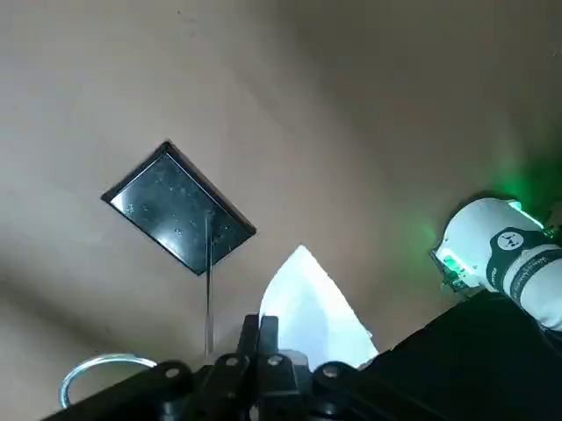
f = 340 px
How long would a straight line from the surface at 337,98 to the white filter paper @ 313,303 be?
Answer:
41.4 cm
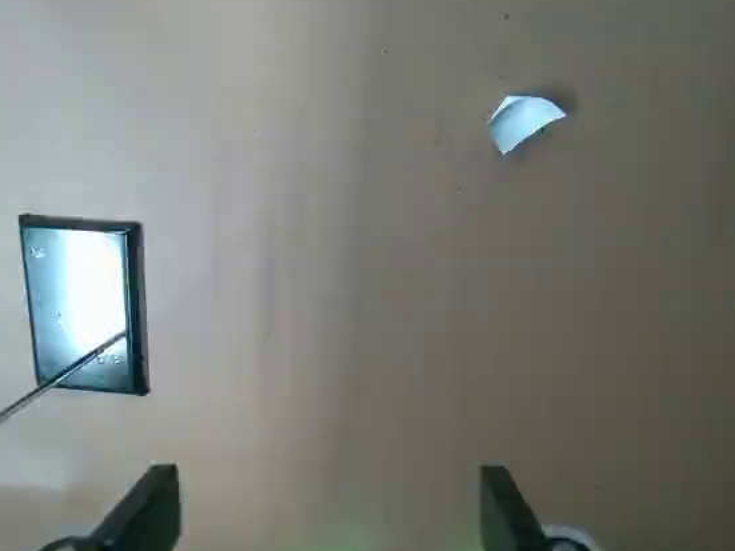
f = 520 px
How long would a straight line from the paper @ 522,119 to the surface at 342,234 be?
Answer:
21.8 cm
